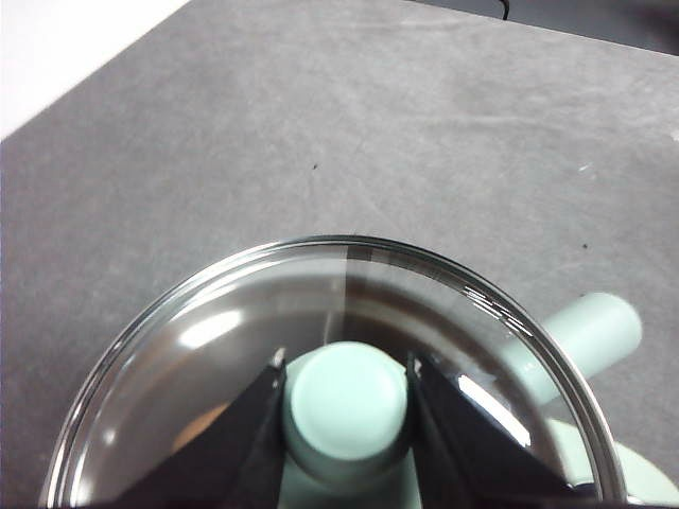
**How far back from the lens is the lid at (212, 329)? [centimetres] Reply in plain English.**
From where the picture was taken, the lid at (212, 329) is about 17.3 cm away.

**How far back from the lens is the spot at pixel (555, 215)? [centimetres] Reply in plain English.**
From where the picture was taken, the spot at pixel (555, 215) is about 42.3 cm away.

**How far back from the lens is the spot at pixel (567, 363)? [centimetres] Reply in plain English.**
From where the picture was taken, the spot at pixel (567, 363) is about 15.6 cm away.

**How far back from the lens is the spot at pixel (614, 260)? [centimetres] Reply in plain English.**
From where the picture was taken, the spot at pixel (614, 260) is about 39.3 cm away.

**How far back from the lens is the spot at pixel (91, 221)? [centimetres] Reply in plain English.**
From where the picture was taken, the spot at pixel (91, 221) is about 39.7 cm away.

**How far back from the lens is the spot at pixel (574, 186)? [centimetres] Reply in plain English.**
From where the picture was taken, the spot at pixel (574, 186) is about 44.8 cm away.

